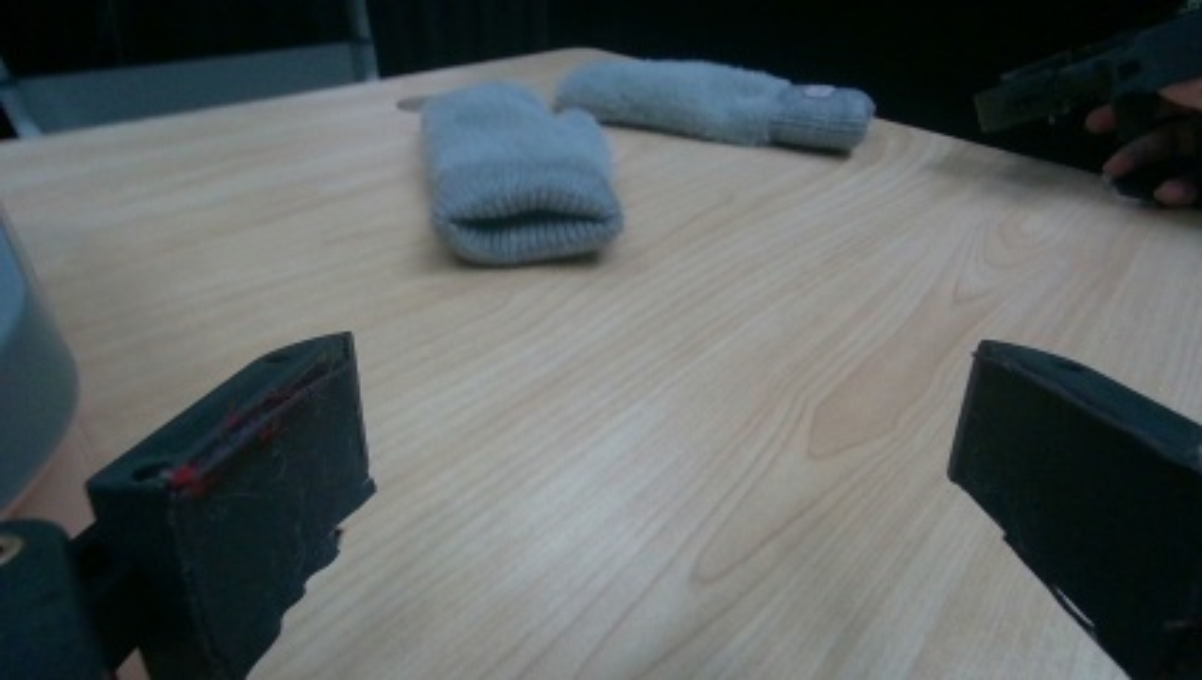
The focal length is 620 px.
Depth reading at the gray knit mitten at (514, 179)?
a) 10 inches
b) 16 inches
a)
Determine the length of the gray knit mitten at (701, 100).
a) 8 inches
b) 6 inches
a)
